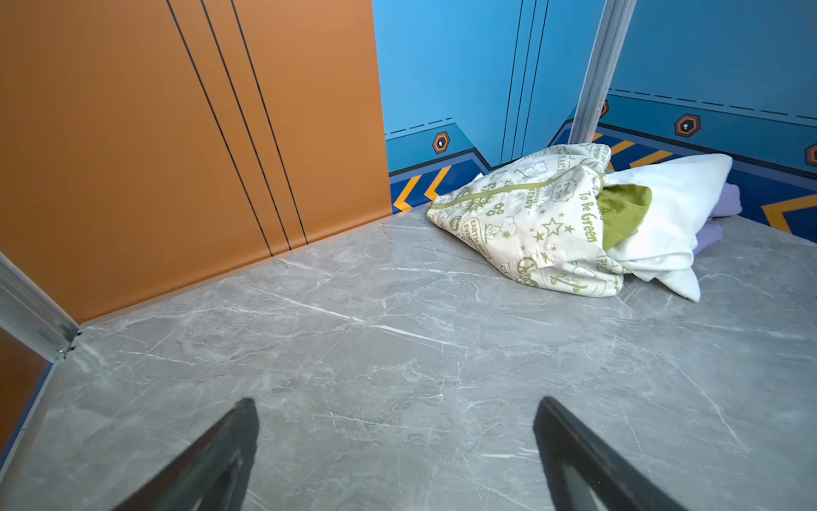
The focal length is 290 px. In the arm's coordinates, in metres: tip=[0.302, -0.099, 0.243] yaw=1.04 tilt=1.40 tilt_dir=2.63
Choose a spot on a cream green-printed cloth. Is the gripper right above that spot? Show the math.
Cream green-printed cloth: at (526, 215)
Spot straight below the gripper: below the image
Offset right in the image: about 0.183 m
Offset up in the image: about 0.330 m
Image right, in the arm's axes = (cos(yaw), sin(yaw)) = (cos(1.04), sin(1.04)) = (0.506, 0.862)
Image up, in the arm's axes = (-sin(yaw), cos(yaw)) = (-0.862, 0.506)
Move = offset right * image right + offset up * image up = 0.183 * (0.506, 0.862) + 0.330 * (-0.862, 0.506) = (-0.192, 0.325) m
Target = tip + move = (0.302, -0.099) + (-0.192, 0.325) = (0.110, 0.226) m
Distance to move = sqrt((-0.192)^2 + 0.325^2) = 0.377 m
Lined up (within 0.02 m)? 0.377 >= 0.02, so no
